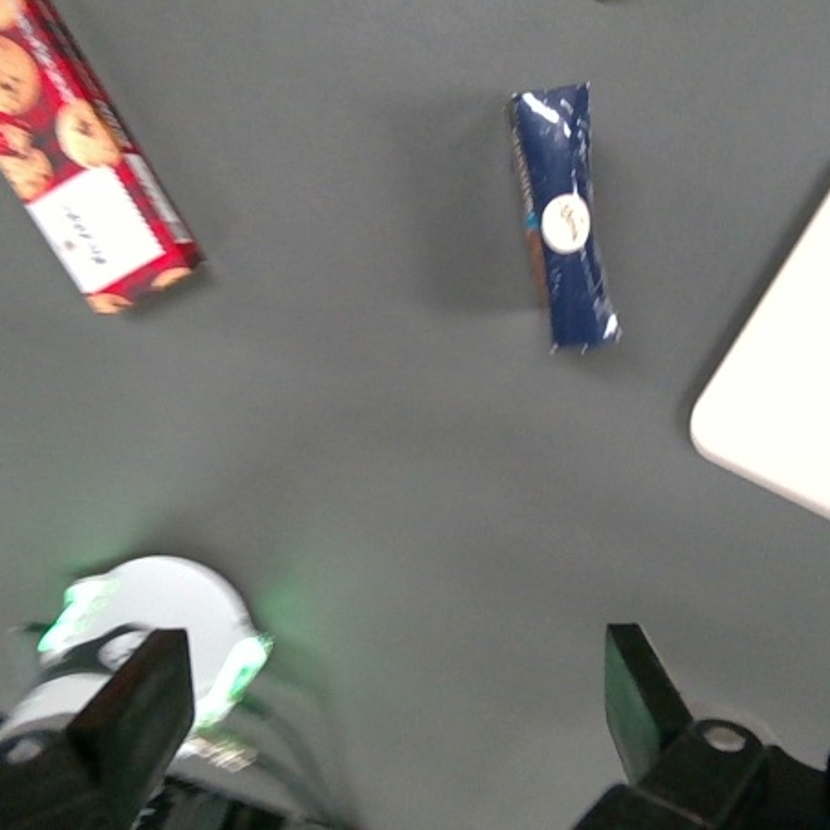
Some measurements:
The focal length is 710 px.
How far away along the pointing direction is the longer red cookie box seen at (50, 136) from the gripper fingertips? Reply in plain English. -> Ignoring sideways offset, the longer red cookie box seen at (50, 136) is ahead of the fingertips along the tool axis by 309 mm.
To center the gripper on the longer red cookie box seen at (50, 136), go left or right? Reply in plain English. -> In the photo, the longer red cookie box seen at (50, 136) is found to the left of the gripper.
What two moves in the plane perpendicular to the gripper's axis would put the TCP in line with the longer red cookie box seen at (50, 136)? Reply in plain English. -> The alignment correction needed for the longer red cookie box seen at (50, 136) in the gripper frame is 231 mm left and 168 mm up.
